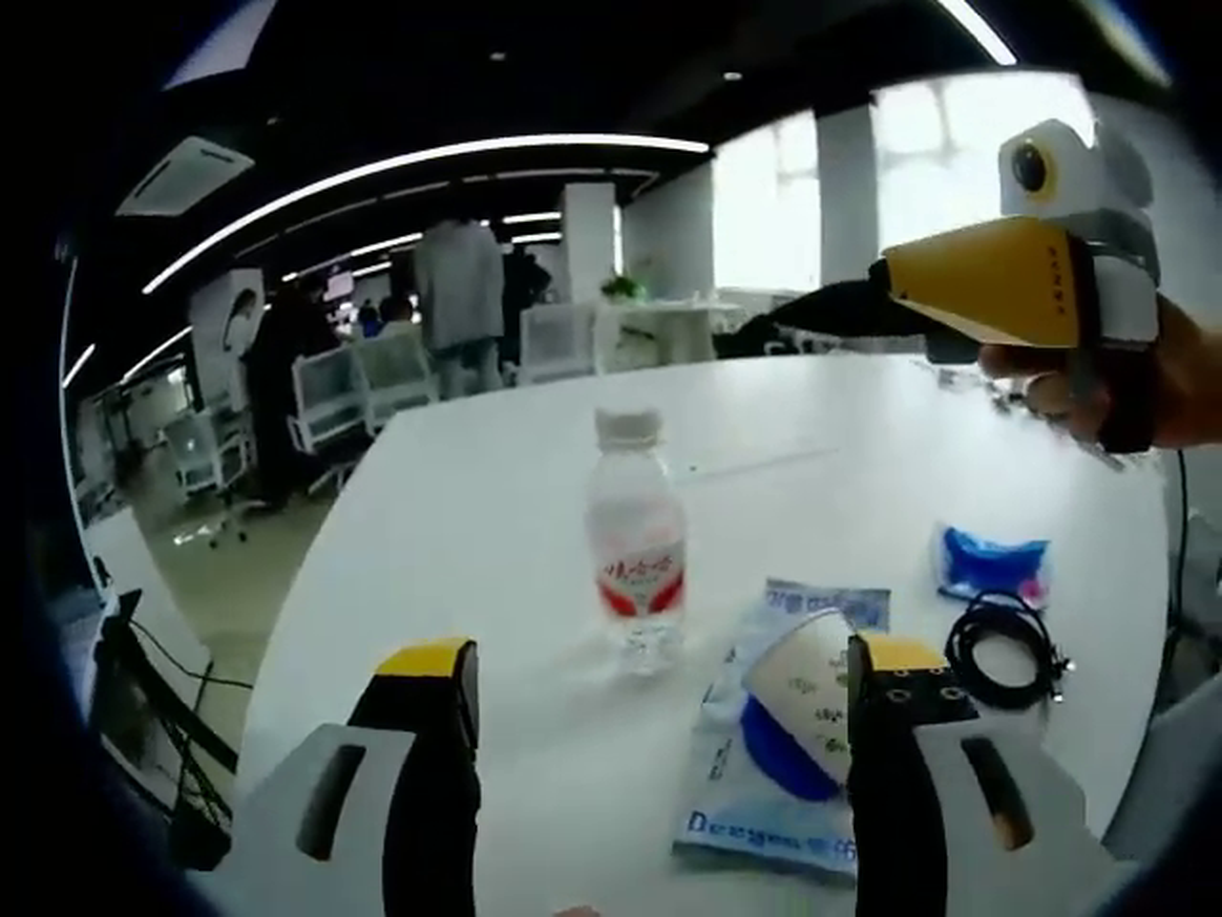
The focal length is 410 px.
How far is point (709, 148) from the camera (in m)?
3.410
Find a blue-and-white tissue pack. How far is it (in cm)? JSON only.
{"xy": [736, 810], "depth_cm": 14.6}
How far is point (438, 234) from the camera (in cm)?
152.4
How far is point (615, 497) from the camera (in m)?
0.194
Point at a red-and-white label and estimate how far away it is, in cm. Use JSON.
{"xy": [638, 583], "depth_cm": 20.5}
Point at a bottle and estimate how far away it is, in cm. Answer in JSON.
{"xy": [634, 511], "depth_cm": 19.4}
